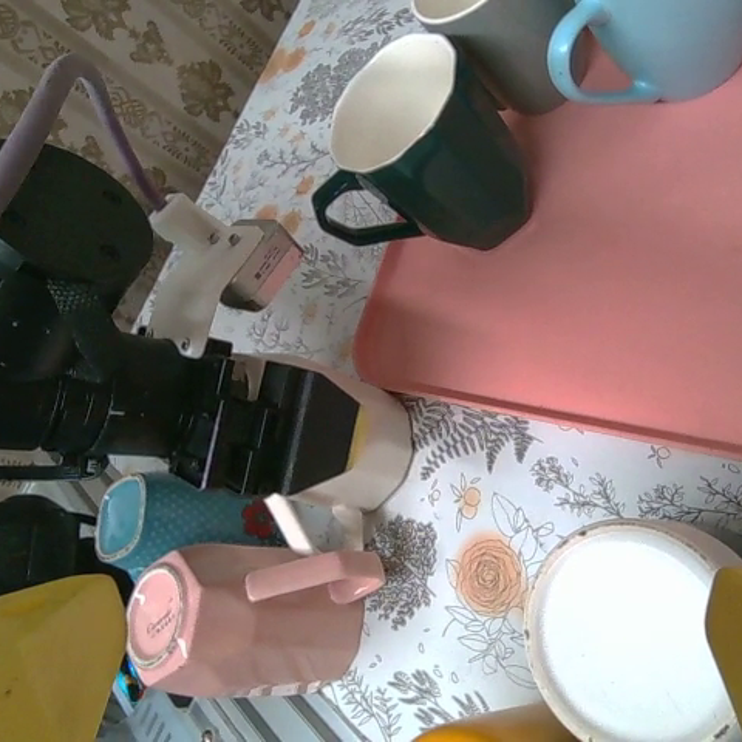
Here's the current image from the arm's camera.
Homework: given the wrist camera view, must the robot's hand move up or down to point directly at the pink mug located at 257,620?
down
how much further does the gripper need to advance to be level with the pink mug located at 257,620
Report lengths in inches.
roughly 5.9 inches
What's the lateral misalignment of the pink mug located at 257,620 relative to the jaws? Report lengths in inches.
3.0 inches left
